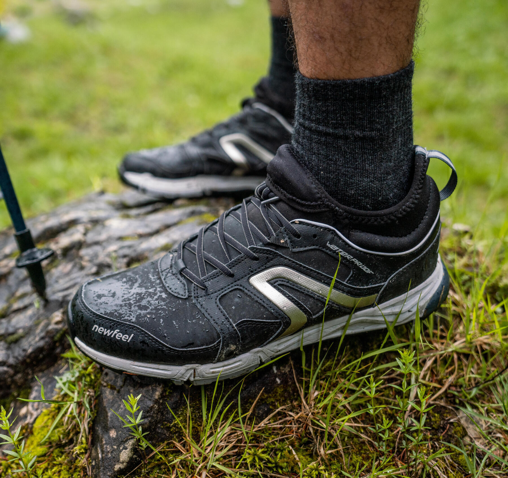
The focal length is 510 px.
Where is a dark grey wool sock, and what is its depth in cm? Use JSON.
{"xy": [357, 137], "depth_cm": 35.7}
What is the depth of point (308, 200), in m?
0.37
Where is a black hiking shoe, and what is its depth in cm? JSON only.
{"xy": [269, 280], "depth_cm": 38.1}
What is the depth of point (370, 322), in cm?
40.4
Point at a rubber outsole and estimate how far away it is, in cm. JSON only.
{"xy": [294, 340], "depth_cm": 39.3}
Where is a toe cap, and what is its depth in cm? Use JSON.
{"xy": [141, 320], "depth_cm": 37.3}
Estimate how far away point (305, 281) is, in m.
0.38
